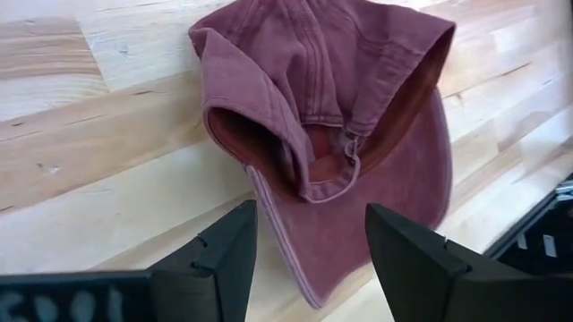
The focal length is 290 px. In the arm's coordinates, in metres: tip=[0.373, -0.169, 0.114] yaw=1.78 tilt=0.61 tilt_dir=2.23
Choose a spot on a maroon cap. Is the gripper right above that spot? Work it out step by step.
Maroon cap: pixel (323, 107)
Spot straight below the gripper: (261, 193)
Error right in the picture ≈ 0.066 m
Error up in the picture ≈ 0.049 m
Picture right, in the arm's axes = (cos(yaw), sin(yaw)) = (cos(1.78), sin(1.78)) = (-0.208, 0.978)
Picture up, in the arm's axes = (-sin(yaw), cos(yaw)) = (-0.978, -0.208)
Move = error right × picture right + error up × picture up = 0.066 × (-0.208, 0.978) + 0.049 × (-0.978, -0.208) = (-0.062, 0.054) m
Goal = tip + move = (0.373, -0.169) + (-0.062, 0.054) = (0.311, -0.115) m
Length of the move = √((-0.062)² + 0.054²) = 0.082 m
Lined up (within 0.02 m)? 0.082 ≥ 0.02, so no
